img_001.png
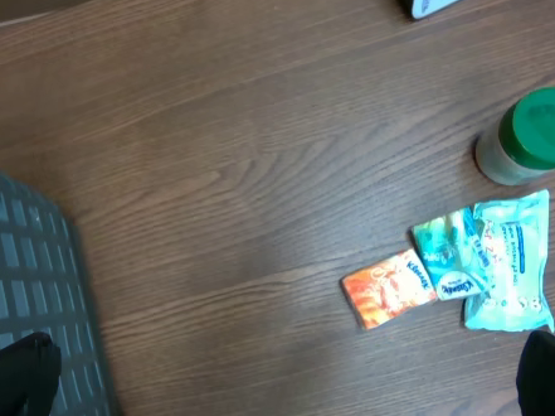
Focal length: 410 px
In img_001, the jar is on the right.
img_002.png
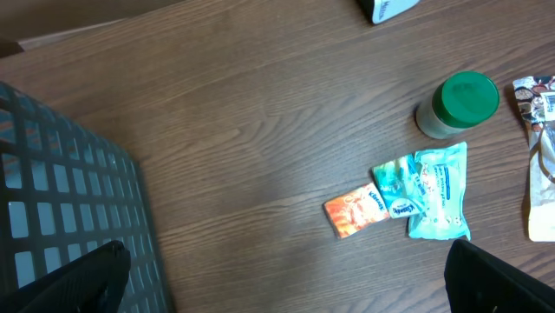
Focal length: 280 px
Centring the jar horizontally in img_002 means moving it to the left.
